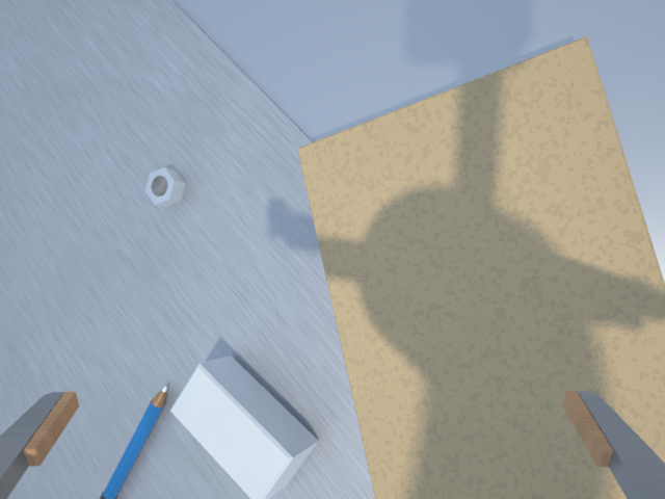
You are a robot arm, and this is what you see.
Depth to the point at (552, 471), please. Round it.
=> About 8 inches.
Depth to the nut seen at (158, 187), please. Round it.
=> About 12 inches.
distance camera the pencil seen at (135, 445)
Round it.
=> About 12 inches.
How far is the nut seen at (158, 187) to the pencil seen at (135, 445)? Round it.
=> About 6 inches.
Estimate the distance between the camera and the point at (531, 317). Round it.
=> About 8 inches.
